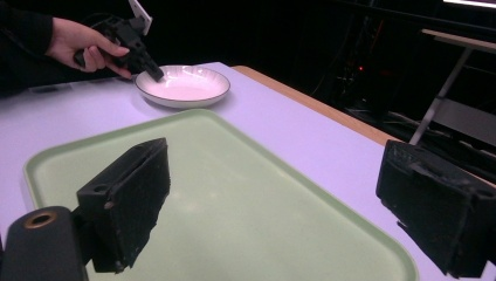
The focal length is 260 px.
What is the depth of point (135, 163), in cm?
7.2
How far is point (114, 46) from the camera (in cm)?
48.1
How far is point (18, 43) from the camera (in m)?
0.40
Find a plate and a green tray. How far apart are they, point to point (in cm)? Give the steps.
Plate: pixel (192, 87), depth ≈ 55.5 cm
Green tray: pixel (252, 225), depth ≈ 27.3 cm
Difference in the image plane ≈ 24.2 cm
Depth difference = 55.5 − 27.3 = 28.2 cm
Distance = √(difference in the image plane² + depth difference²) = √(24.2² + 28.2²) = 37.2 cm
